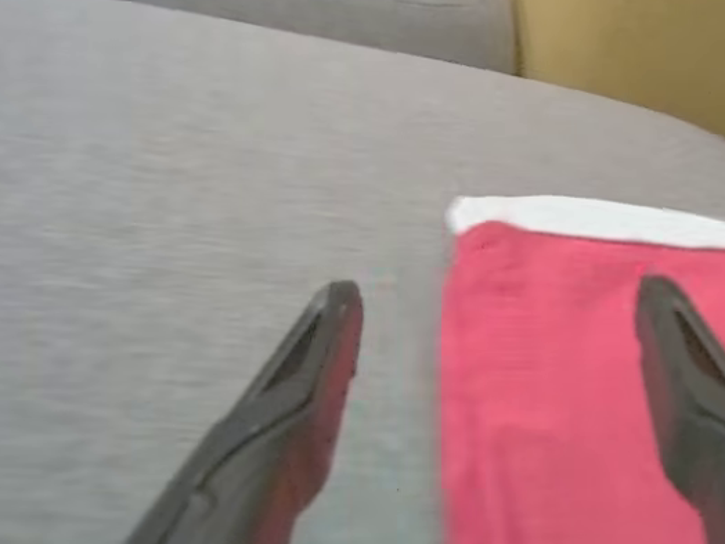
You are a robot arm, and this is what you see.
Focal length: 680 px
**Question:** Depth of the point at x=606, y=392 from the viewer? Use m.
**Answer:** The point at x=606, y=392 is at a depth of 0.188m.

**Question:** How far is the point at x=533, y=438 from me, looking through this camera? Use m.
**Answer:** From the viewpoint of this photo, the point at x=533, y=438 is 0.177m away.

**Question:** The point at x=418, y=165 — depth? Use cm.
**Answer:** Relative to the camera, the point at x=418, y=165 sits at a depth of 26.6cm.

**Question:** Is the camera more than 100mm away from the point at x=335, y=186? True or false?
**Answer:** true

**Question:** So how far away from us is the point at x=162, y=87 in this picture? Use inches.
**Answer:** Along the camera's viewing axis, the point at x=162, y=87 is 10.7in out.

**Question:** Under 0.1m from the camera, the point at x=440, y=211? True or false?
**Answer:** false

